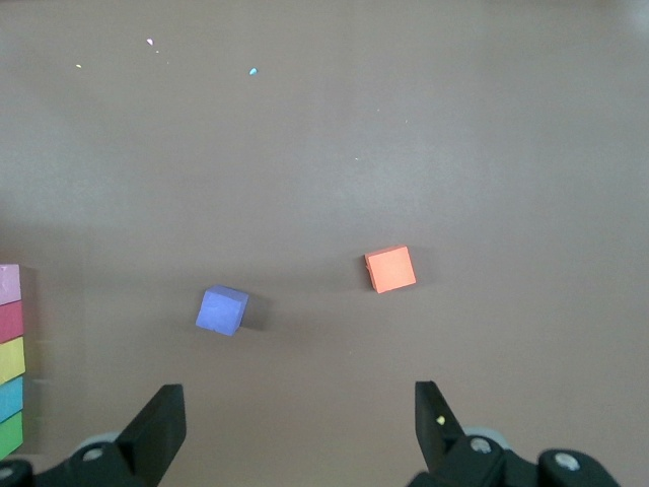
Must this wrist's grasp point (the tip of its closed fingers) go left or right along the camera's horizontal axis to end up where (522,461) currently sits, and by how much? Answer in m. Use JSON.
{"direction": "right", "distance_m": 0.065}

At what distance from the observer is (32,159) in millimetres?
656

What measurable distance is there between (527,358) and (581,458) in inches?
25.92

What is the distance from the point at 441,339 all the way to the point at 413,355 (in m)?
0.06

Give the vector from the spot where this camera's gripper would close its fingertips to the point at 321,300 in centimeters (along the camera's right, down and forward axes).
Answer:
(0.2, 3.5, 50.6)

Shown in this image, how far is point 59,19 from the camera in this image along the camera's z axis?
25.16 inches

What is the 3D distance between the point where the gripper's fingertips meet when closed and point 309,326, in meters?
0.52

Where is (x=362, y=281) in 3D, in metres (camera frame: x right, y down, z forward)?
(0.060, 0.062, 0.666)

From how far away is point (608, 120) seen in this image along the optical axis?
25.19 inches

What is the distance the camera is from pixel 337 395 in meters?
0.68

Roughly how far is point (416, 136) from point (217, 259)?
0.39 meters

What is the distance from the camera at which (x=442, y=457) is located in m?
0.12

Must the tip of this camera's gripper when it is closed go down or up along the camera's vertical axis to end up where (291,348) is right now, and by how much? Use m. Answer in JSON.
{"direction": "down", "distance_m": 0.118}

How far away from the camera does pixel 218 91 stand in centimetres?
64.4

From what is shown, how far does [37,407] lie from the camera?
68.9 centimetres

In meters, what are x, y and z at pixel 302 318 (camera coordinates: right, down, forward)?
(-0.041, 0.125, 0.672)

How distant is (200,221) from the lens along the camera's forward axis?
661 millimetres

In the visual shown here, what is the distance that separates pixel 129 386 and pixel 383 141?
60.9 centimetres

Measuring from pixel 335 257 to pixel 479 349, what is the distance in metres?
0.29

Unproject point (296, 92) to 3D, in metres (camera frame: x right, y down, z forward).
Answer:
(-0.050, -0.250, 0.644)

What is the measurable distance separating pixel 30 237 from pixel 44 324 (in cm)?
15.1

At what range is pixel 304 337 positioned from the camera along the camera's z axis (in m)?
0.68
